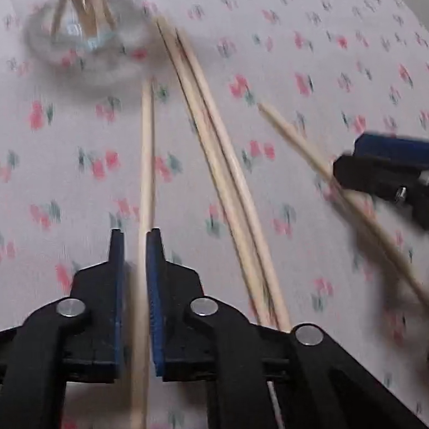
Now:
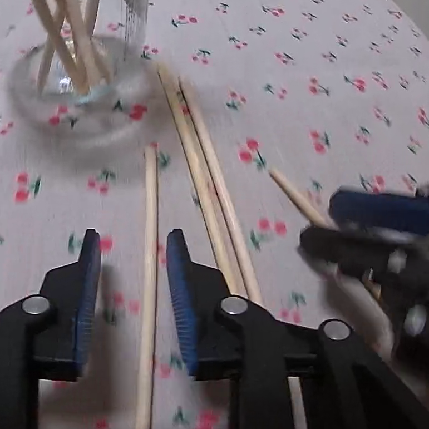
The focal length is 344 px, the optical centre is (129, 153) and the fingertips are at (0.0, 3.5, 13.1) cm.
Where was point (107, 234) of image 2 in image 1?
[112, 151]
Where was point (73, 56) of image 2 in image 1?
[83, 4]
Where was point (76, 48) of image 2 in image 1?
out of view
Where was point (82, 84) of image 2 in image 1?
[90, 27]
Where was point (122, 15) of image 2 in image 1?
out of view
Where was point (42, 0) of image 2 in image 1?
out of view
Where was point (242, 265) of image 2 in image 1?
[237, 182]
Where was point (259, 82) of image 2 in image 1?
[249, 36]
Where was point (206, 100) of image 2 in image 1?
[201, 48]
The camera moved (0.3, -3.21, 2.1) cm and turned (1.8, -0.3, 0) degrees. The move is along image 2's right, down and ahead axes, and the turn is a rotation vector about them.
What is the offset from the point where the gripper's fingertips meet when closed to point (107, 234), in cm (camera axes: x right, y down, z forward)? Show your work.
Same point in image 1: (112, 151)
Lens distortion: small
With the camera's turn undone = (112, 151) rotated by (-1.8, 0.3, 0) degrees = (114, 162)
Shift in y = 162 - 234 = -72 px
Pixels from centre = 162 - 153 = 9 px
Depth = (focal length * move down - pixels from centre * move ahead) / shift = (344 * (-3.21) - 9 * 2.1) / (-72) = (-1104.24 - 18.9) / (-72) = -1123.14 / (-72) = 15.6 cm
Right of the camera = (x - centre x) * depth / focal length = (107 - 129) * 15.6 / 344 = -1.0 cm
Down from the camera = (y - centre y) * depth / focal length = (234 - 153) * 15.6 / 344 = 3.7 cm
From the fingertips = (right, down, depth) - fingertips = (-1.0, 3.7, 15.6) - (0.0, 3.5, 13.1) = (-1.0, 0.2, 2.5) cm
Would closing now pinch that exact spot? no
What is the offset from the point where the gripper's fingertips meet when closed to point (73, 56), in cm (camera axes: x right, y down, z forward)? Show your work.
Same point in image 1: (83, 4)
Lens distortion: too large to triangulate
Estimated depth: about 16.3 cm
Right of the camera: about -2.8 cm
Down from the camera: about -4.8 cm
From the fingertips = (right, down, depth) - fingertips = (-2.8, -4.8, 16.3) - (0.0, 3.5, 13.1) = (-2.8, -8.3, 3.2) cm
Would closing now pinch that exact spot? no
